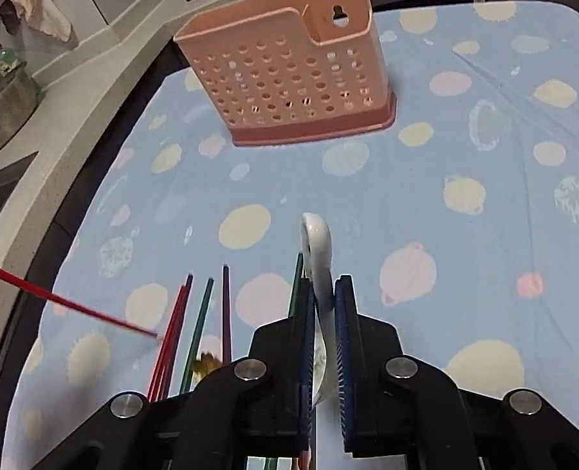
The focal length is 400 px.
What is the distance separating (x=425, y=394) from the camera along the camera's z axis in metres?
0.065

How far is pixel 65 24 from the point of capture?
75.2cm

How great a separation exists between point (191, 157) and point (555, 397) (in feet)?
1.415

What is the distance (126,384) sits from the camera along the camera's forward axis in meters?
0.307

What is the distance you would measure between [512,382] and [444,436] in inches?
7.42

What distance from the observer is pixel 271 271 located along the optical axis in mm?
320

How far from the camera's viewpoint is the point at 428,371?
0.234 feet

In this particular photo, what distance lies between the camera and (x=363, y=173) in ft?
1.129

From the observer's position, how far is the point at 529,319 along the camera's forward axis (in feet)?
0.707

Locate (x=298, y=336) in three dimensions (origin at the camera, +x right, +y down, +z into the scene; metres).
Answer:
(0.002, 0.023, 0.089)

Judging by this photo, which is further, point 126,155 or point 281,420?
point 126,155

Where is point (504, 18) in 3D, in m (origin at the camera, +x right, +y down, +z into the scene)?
(0.271, -0.271, 0.398)

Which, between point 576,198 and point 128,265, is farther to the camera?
point 128,265

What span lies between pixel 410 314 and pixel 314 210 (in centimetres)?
12.9

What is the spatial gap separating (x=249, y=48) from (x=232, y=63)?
1.21 inches

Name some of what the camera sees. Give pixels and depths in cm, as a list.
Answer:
- white ceramic spoon [318,245]: 10.9 cm
- pink perforated utensil holder [287,70]: 33.7 cm
- blue dotted tablecloth [548,173]: 26.6 cm

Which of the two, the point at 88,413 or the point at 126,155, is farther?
the point at 126,155

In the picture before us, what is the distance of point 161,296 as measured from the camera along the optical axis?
350 mm
